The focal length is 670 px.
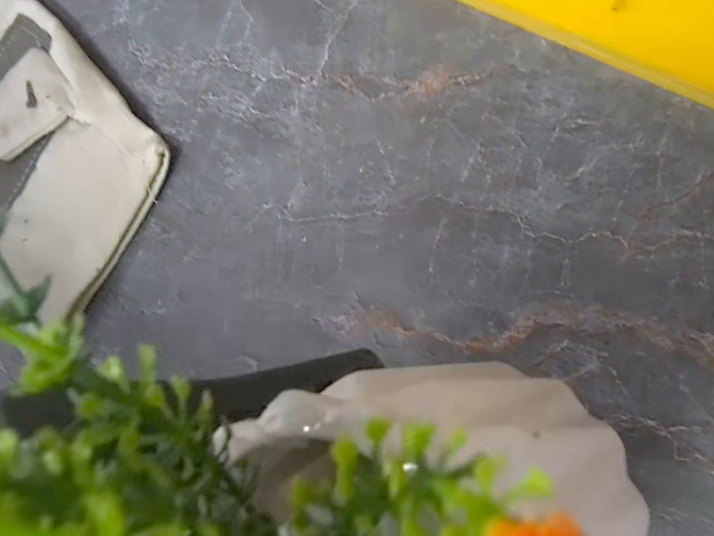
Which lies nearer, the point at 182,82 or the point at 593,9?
the point at 593,9

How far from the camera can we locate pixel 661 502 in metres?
0.206

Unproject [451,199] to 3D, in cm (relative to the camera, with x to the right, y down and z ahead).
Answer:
(4.1, -2.6, 27.7)

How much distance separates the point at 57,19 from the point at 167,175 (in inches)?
5.47

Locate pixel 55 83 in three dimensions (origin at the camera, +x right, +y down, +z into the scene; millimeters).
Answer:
(-154, -89, 409)

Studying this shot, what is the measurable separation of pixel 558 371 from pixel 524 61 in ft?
0.395

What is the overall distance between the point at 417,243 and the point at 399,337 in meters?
0.037

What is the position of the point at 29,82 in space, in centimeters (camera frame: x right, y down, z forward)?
(-17.0, -9.1, 41.7)

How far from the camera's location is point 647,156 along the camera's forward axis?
23.8 centimetres

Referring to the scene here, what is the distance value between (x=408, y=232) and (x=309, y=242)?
49 mm

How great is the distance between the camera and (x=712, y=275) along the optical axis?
8.46 inches

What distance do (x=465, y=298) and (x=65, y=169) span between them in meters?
0.240

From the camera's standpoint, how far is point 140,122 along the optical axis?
0.374 m

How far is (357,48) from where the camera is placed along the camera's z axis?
1.057ft

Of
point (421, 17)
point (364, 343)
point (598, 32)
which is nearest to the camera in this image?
point (598, 32)

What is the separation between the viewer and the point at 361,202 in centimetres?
30.0

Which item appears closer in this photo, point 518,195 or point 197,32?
point 518,195

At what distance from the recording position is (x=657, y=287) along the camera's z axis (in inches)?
8.81

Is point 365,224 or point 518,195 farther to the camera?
point 365,224

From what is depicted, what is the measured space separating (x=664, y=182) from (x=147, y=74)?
27.6 cm

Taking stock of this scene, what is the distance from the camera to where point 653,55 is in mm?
236

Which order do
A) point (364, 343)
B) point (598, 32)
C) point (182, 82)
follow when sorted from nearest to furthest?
point (598, 32) → point (364, 343) → point (182, 82)

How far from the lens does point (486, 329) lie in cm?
25.5
